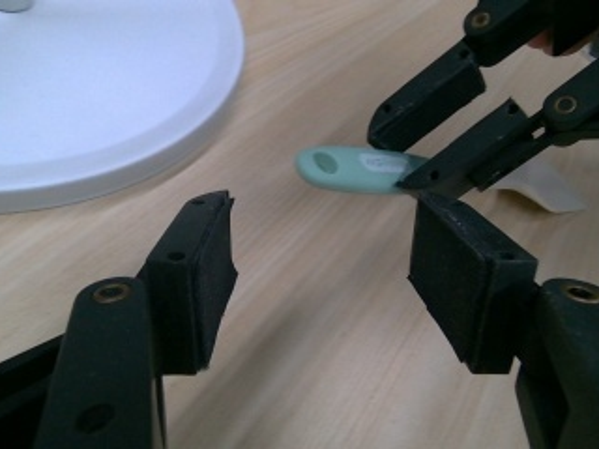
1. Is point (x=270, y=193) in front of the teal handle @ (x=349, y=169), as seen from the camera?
No.
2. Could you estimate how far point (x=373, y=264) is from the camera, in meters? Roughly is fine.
0.17 meters.
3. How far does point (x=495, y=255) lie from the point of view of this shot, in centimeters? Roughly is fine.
8 centimeters.
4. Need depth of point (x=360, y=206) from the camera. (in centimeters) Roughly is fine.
19 centimeters.
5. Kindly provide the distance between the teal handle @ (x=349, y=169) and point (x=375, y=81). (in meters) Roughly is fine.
0.15 meters.
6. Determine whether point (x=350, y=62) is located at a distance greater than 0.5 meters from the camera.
No.
